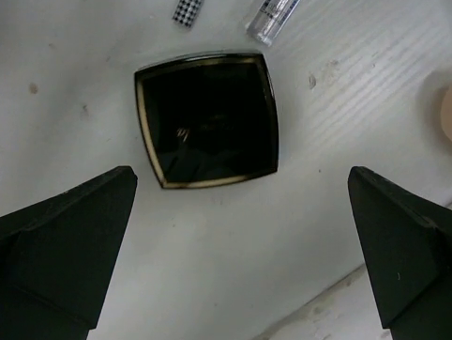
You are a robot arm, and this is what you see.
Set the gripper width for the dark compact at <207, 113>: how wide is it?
66 mm
